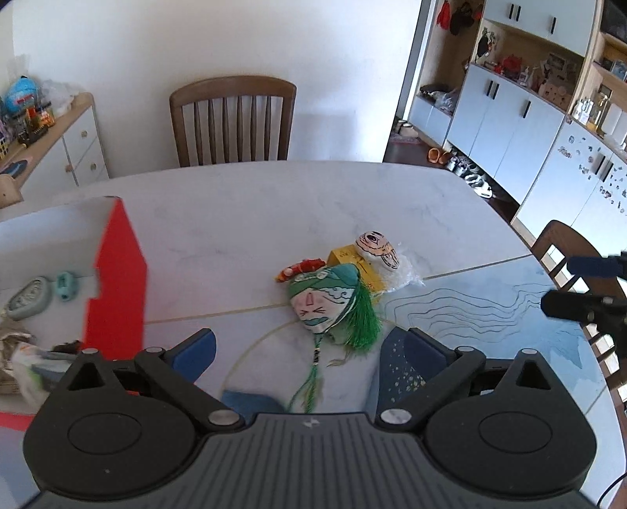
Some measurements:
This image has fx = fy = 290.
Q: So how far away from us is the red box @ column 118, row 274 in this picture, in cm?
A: The camera is 22.0 cm from the red box @ column 118, row 274.
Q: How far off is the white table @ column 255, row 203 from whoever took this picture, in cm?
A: Roughly 42.6 cm.
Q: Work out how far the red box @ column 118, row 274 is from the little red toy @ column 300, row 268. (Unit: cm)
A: approx 18.6 cm
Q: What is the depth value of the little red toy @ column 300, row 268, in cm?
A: Around 31.5 cm.
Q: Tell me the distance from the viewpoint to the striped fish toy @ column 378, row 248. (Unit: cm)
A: The depth is 32.0 cm.
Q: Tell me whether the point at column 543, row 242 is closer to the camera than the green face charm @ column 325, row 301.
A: no
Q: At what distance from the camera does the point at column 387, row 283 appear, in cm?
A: 32.1 cm or so.
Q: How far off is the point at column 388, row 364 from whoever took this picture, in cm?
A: Maybe 28.0 cm.
